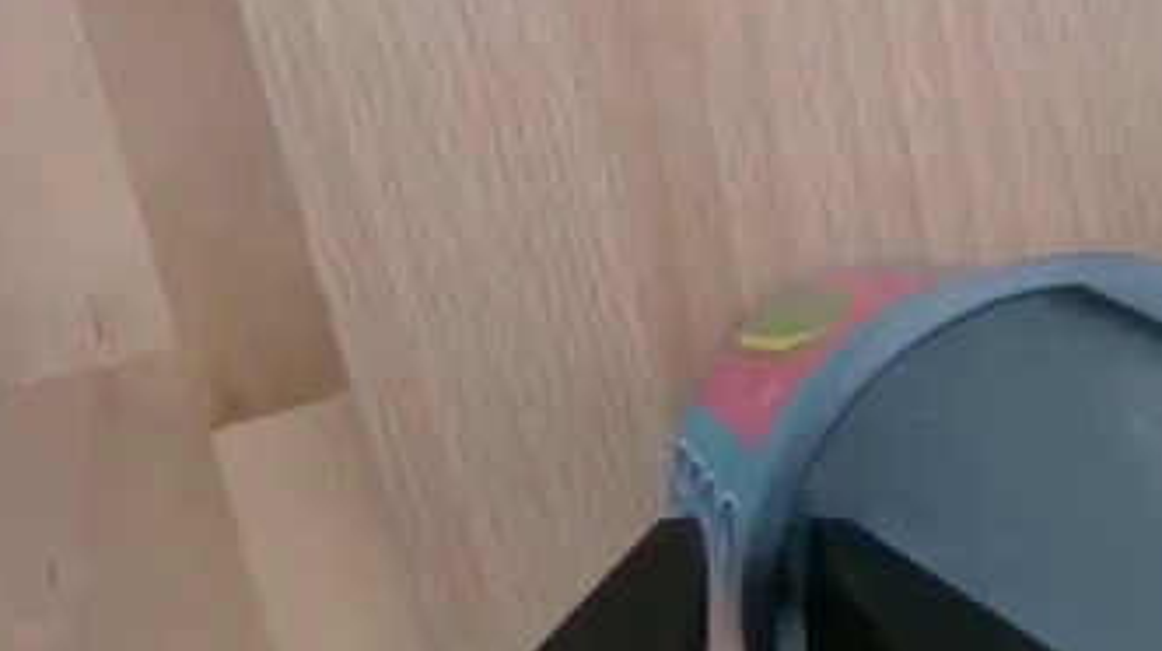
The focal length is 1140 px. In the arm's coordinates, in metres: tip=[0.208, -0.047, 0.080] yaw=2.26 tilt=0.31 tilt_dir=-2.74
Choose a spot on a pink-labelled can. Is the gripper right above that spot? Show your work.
Pink-labelled can: pixel (1076, 533)
Where the gripper would land: (762, 583)
Offset right in the picture: about 0.037 m
Offset up in the picture: about 0.002 m
Picture right, in the arm's axes = (cos(yaw), sin(yaw)) = (cos(2.26), sin(2.26)) = (-0.636, 0.772)
Picture up, in the arm's axes = (-sin(yaw), cos(yaw)) = (-0.772, -0.636)
Move = offset right * picture right + offset up * picture up = 0.037 * (-0.636, 0.772) + 0.002 * (-0.772, -0.636) = (-0.025, 0.027) m
Target = tip + move = (0.208, -0.047) + (-0.025, 0.027) = (0.183, -0.020) m
Distance to move = sqrt((-0.025)^2 + 0.027^2) = 0.037 m
Lined up (within 0.02 m)? 0.037 >= 0.02, so no
